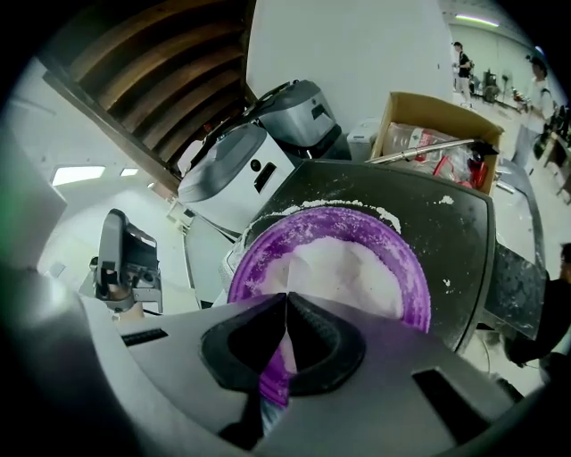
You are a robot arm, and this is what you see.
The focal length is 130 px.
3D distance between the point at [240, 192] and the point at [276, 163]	24 cm
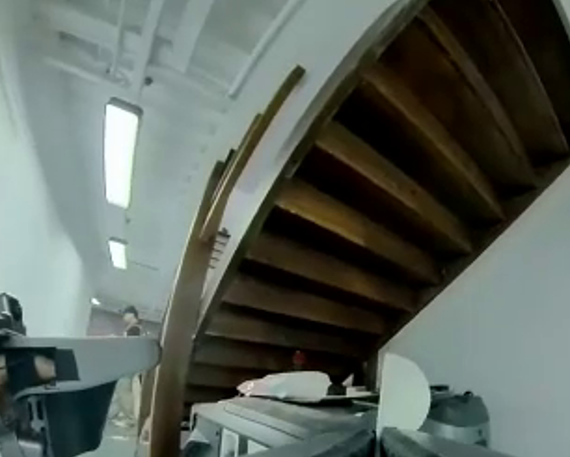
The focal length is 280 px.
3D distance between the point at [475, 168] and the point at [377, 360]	154 cm
